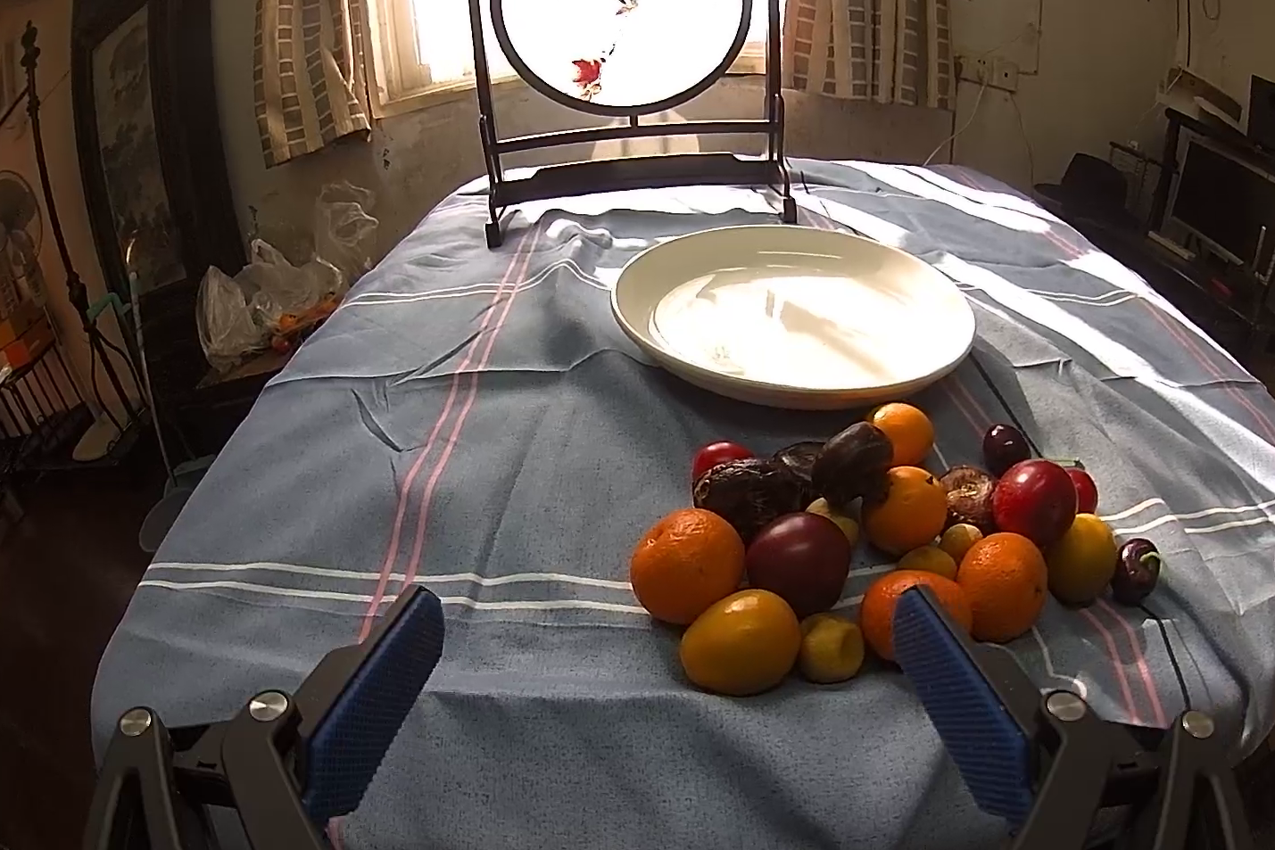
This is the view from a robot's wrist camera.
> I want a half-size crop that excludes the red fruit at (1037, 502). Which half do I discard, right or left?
right
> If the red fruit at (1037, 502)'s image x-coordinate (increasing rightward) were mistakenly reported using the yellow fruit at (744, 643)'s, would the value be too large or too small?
too small
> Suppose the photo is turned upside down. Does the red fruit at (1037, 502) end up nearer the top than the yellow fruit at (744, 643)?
no
